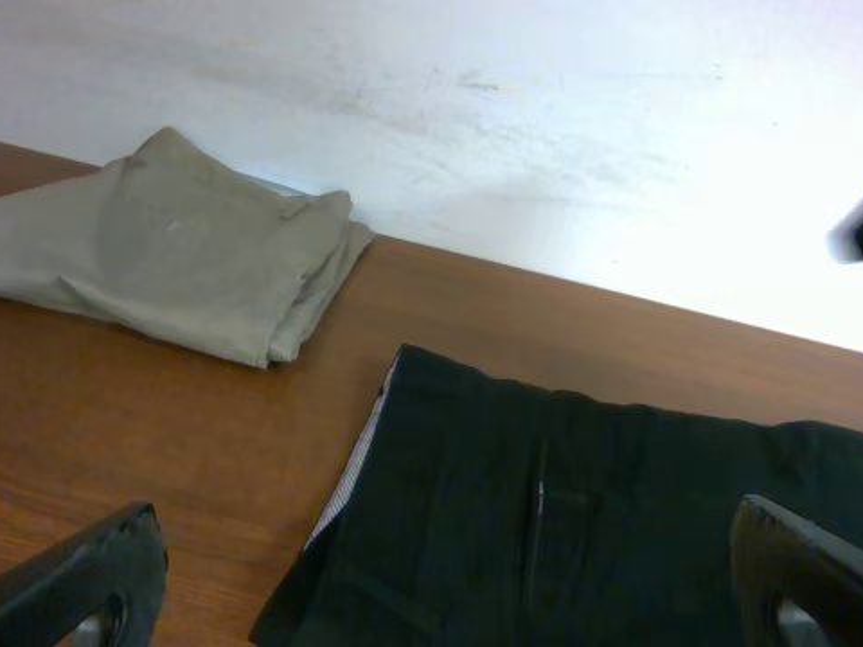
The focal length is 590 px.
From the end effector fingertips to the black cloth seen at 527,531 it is 22.5 centimetres.
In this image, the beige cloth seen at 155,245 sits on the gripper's left.
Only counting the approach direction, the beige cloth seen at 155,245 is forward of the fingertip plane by 35.0 centimetres.
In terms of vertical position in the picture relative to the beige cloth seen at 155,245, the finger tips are further down.
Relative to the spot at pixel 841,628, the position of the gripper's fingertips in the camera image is higher.
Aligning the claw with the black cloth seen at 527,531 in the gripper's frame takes 4.0 centimetres right and 15.8 centimetres down.
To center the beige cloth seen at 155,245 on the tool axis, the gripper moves 22.5 centimetres left and 6.7 centimetres down.
